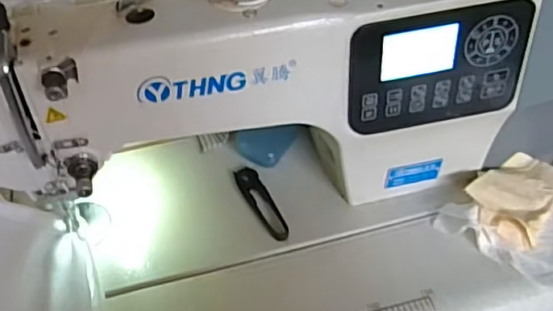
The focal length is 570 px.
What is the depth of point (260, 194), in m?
0.576
